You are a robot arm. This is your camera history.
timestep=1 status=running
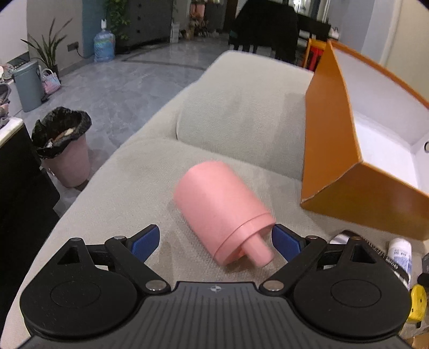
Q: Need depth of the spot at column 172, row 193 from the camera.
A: about 23.1 cm
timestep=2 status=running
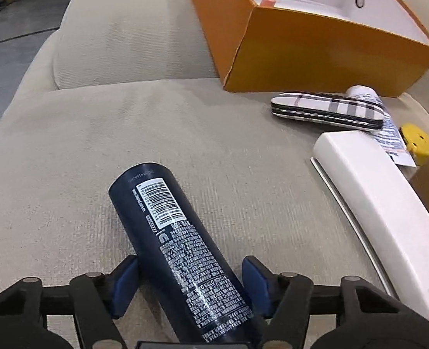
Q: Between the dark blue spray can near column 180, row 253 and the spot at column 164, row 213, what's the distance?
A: about 2.1 cm
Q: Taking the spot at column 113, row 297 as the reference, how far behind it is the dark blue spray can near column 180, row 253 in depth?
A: about 2.6 cm
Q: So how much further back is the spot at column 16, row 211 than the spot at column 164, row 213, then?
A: about 4.3 cm
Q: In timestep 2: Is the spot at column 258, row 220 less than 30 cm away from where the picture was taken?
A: yes
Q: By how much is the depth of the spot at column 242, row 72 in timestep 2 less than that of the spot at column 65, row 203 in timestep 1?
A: 31.8 cm
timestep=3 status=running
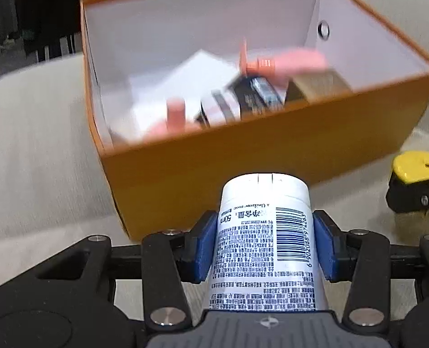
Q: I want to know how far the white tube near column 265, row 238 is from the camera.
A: about 11.4 cm
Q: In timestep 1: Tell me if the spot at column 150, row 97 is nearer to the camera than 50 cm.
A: no
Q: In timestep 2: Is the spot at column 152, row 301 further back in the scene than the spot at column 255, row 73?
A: no
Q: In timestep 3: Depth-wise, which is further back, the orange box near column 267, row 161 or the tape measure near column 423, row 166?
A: the orange box
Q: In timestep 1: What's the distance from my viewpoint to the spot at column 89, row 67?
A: about 170.7 cm
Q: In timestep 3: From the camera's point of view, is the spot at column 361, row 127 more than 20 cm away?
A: yes
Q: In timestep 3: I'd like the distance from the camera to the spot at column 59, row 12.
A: about 169.2 cm
